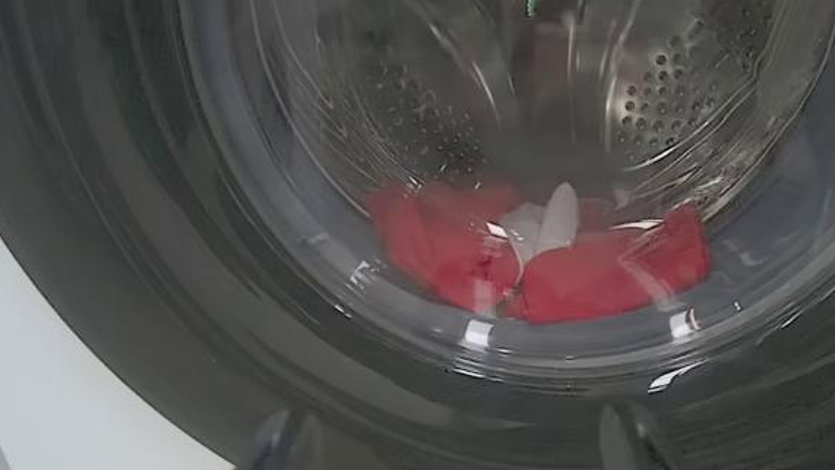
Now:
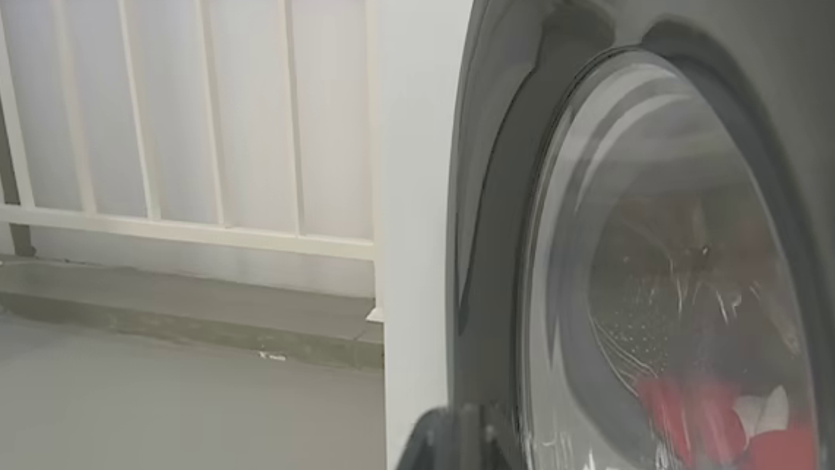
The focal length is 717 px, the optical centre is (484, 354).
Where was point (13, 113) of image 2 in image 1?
out of view
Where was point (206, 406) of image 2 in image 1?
out of view
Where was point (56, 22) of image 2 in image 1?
out of view
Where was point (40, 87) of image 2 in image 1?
out of view
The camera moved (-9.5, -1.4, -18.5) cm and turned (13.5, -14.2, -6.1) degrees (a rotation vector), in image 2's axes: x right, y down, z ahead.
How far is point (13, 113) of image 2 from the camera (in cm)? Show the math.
Same point in image 1: out of view, so can't triangulate
Depth: about 159.8 cm
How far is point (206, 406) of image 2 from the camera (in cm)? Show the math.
Same point in image 1: out of view, so can't triangulate
Depth: about 134.0 cm
